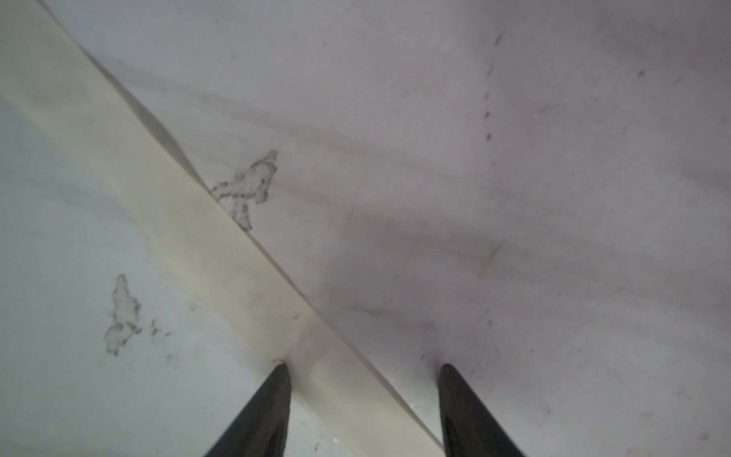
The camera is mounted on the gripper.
- ribbon pixel: (211, 247)
